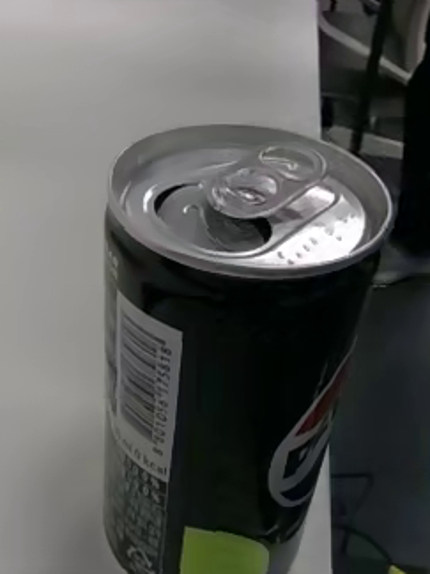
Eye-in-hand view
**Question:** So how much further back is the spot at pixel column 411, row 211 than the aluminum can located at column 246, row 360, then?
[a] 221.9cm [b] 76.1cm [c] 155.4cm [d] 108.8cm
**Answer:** c

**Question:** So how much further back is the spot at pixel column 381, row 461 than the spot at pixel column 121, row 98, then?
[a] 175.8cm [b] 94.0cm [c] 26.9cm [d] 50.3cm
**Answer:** b

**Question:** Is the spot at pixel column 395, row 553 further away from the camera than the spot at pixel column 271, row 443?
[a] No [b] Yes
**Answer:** b

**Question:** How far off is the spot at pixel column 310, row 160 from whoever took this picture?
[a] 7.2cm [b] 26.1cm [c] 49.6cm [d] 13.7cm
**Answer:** d

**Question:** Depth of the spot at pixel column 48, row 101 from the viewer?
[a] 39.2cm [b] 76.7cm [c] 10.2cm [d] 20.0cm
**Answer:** a

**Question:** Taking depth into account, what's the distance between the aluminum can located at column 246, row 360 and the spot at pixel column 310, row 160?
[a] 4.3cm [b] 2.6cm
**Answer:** a

